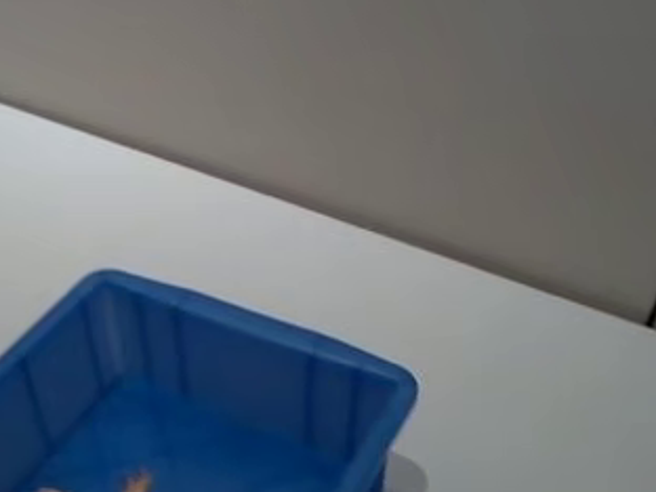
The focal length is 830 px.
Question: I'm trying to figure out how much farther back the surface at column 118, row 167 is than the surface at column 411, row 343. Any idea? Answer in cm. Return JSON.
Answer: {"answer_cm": 13.4}

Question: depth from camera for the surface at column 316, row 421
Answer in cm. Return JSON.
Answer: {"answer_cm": 40.1}

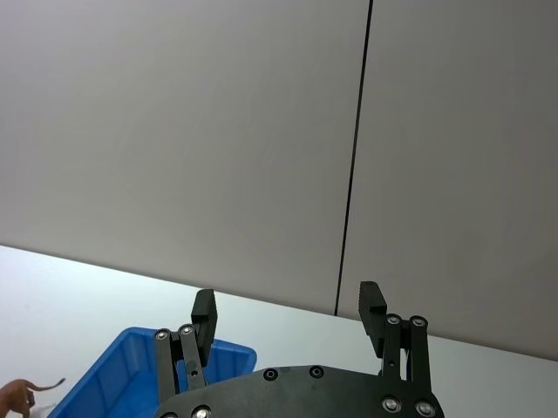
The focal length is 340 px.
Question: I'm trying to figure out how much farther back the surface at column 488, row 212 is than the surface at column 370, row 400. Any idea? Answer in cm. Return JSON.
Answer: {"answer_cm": 34.5}

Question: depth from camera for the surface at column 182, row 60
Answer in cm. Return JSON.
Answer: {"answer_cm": 49.5}

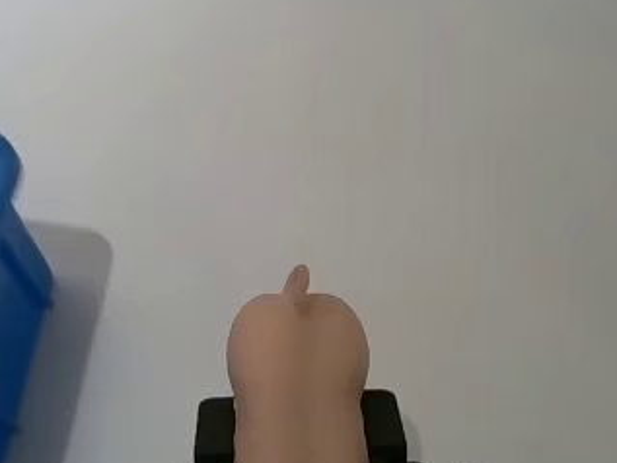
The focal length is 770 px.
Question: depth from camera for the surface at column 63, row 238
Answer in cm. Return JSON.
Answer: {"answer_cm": 29.1}

